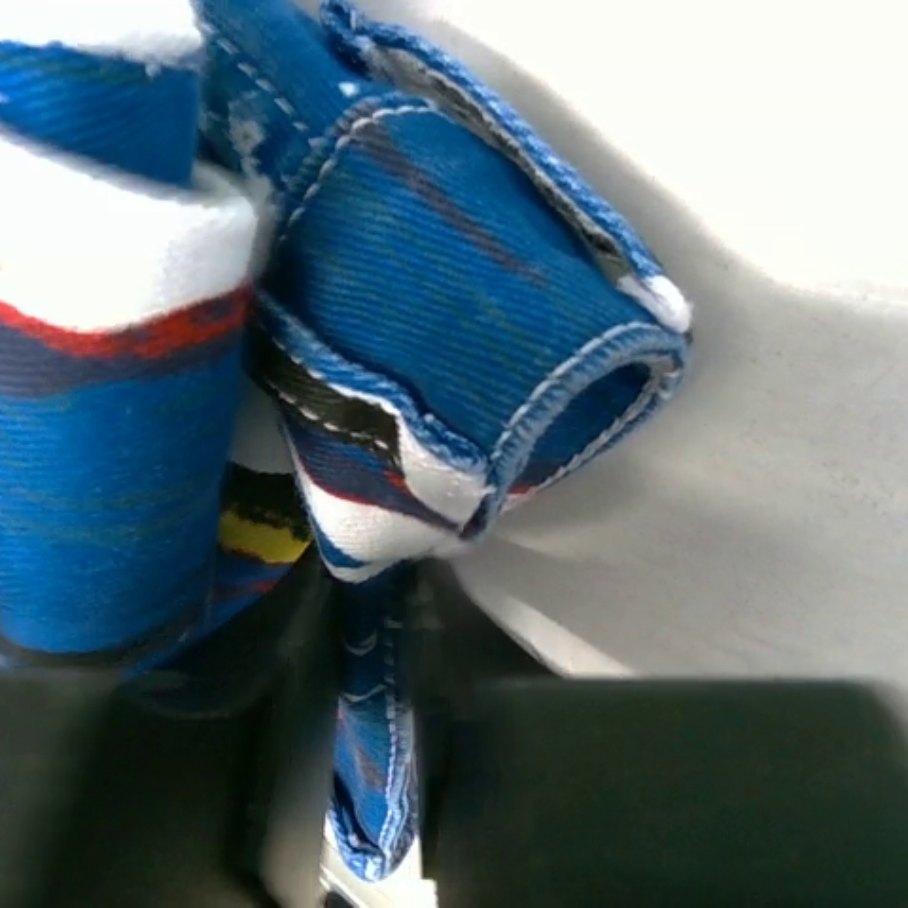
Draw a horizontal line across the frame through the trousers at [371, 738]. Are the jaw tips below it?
No.
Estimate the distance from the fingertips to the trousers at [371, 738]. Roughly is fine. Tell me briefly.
37 millimeters.
